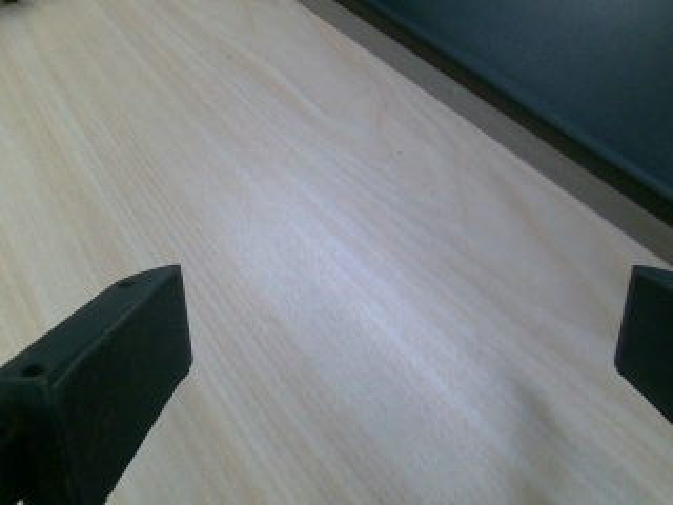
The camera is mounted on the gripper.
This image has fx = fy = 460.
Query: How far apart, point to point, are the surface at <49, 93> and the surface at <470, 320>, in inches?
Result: 5.7 in
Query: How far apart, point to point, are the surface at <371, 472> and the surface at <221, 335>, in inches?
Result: 1.7 in
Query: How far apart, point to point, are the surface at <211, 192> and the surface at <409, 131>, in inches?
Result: 2.3 in
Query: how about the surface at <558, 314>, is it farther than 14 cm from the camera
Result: no
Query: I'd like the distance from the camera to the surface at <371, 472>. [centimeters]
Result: 8.6 cm
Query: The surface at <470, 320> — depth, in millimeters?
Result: 101 mm
